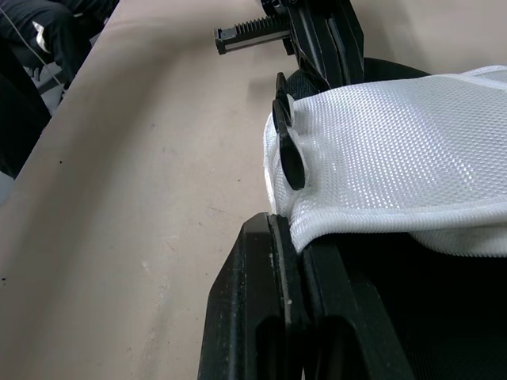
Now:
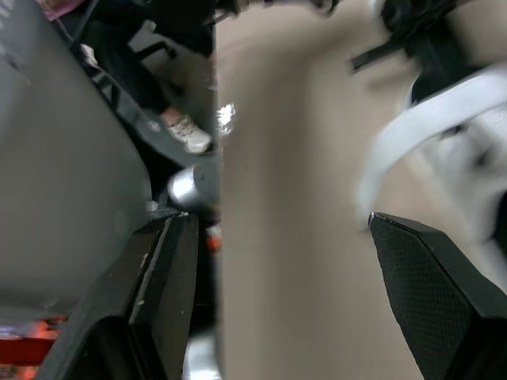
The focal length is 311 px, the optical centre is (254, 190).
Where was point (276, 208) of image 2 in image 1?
[78, 231]
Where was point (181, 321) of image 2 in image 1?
on the gripper
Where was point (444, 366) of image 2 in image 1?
on the gripper
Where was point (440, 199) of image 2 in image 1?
hidden
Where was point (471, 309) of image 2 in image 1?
on the gripper
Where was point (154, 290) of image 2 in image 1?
on the gripper
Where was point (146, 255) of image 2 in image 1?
on the gripper
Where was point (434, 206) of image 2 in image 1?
hidden
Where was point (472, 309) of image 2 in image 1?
on the gripper
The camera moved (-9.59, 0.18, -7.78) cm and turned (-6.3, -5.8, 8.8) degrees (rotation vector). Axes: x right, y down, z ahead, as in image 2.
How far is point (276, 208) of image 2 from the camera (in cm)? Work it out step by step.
In image 1: (78, 231)
Lens distortion: small
Corrected for the turn = (78, 231) rotated by (6.3, 5.8, -8.8) degrees = (124, 218)
Parallax in x = 124 - 276 = -152 px
Pixels from centre = 124 - 254 = -130 px
Depth = (focal length · move right - pixels from centre · move ahead) / parallax = (311 · (-9.59) - (-130) · (-7.78)) / (-152) = (-2982.49 - 1011.4) / (-152) = -3993.89 / (-152) = 26.3 cm
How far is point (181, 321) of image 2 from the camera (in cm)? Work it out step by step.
In image 1: it moves with the camera, so can't triangulate
Estimated depth ≈ 7.1 cm
